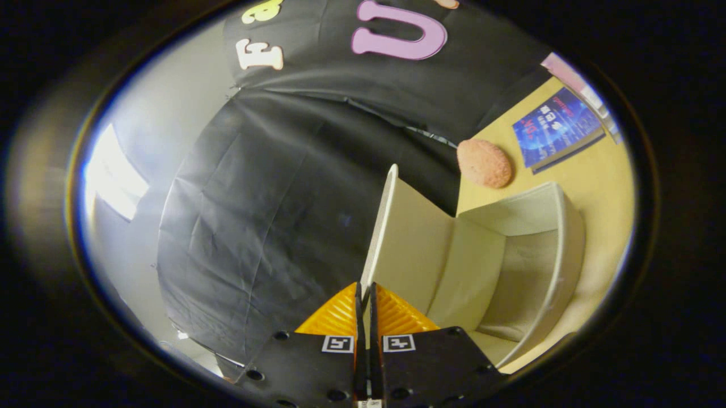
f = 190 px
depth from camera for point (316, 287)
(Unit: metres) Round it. Close to 0.59 metres.
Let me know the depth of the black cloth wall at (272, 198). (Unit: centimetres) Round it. It's roughly 63 centimetres from the lens.
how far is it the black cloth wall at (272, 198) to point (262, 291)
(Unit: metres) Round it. The distance is about 0.41 metres.
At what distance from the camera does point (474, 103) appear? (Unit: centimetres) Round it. 50 centimetres or so.
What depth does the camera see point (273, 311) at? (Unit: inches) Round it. It's about 21 inches away.
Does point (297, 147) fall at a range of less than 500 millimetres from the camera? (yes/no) no
